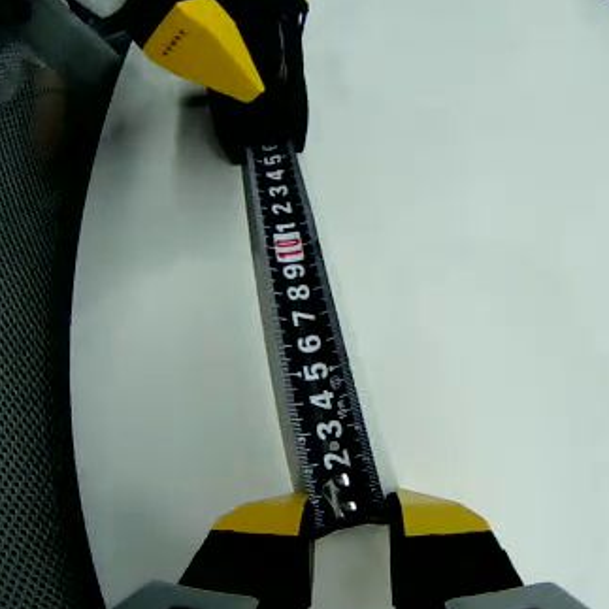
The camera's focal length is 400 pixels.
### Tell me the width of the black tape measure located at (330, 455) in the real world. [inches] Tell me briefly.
The width across the black tape measure located at (330, 455) works out to 1.0 in.

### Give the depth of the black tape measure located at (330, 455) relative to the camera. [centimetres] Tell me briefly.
The z-distance from the camera to the black tape measure located at (330, 455) is 12.3 cm.

